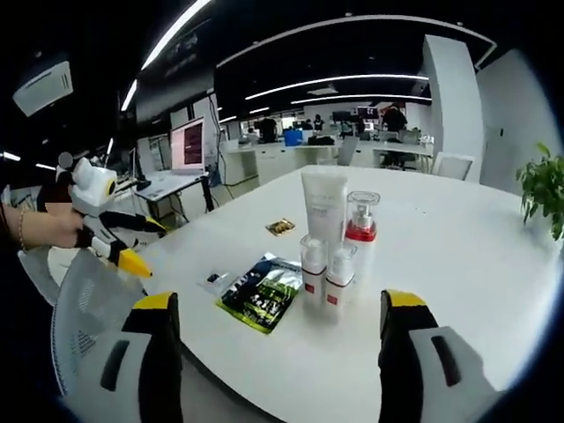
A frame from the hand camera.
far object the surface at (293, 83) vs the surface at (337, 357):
The surface at (293, 83).
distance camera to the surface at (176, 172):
83.0 centimetres.
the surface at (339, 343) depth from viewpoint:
18.9 centimetres.
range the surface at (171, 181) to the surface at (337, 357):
82.0 centimetres.
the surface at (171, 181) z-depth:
70.4 centimetres.
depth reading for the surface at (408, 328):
5.7 centimetres.
